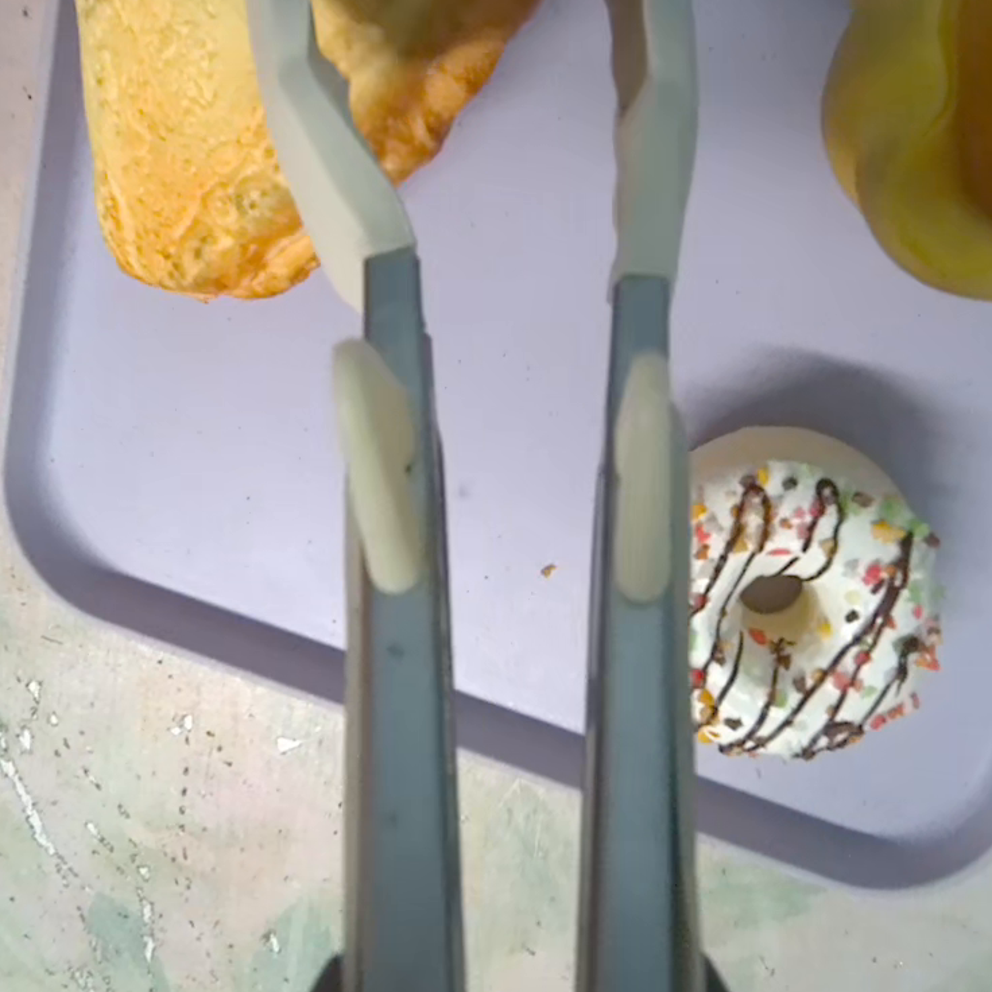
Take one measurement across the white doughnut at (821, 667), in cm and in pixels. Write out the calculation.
Actual size ~ 6.7 cm
Edges: (816, 433), (816, 756)
Size in the image = 756 - 433 = 323 px
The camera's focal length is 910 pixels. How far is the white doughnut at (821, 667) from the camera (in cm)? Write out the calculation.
Distance from the camera = focal length * actual size / size in the image = 910 * 6.7 / 323 = 18.9 cm
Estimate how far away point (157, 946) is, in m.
0.282
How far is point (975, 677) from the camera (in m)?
0.224
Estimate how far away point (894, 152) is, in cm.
14.6
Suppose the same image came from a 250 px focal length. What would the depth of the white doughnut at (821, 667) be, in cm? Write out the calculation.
Distance from the camera = focal length * actual size / size in the image = 250 * 6.7 / 323 = 5.2 cm
